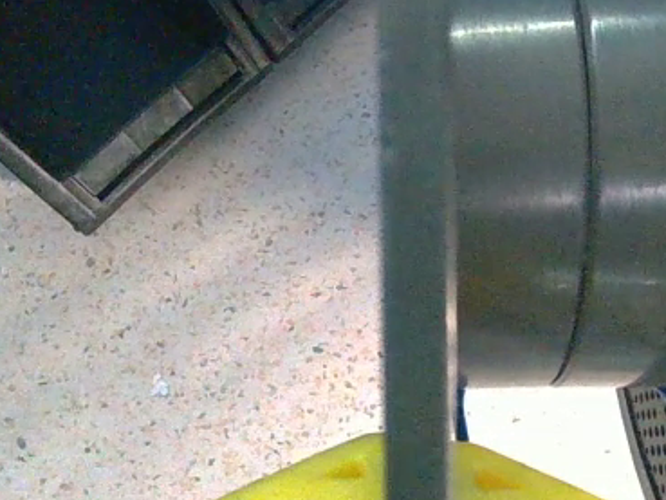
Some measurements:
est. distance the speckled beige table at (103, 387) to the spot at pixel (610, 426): 0.233 m.
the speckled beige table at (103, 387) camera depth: 0.335 m.
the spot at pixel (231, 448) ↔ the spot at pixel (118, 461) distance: 0.050 m.
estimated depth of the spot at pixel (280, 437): 0.323 m.
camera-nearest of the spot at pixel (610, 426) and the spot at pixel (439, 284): The spot at pixel (439, 284).
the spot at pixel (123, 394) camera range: 0.333 m.
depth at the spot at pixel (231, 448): 0.323 m.
